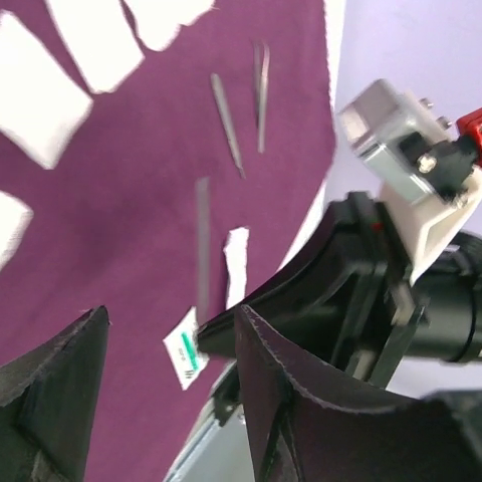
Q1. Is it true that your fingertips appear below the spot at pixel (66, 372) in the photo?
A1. No.

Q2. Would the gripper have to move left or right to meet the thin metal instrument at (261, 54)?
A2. Confirmed: right.

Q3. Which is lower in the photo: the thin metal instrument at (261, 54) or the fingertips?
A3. The fingertips are lower in the photo.

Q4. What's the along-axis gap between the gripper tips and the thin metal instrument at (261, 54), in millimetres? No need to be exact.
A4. Around 314 mm to go.

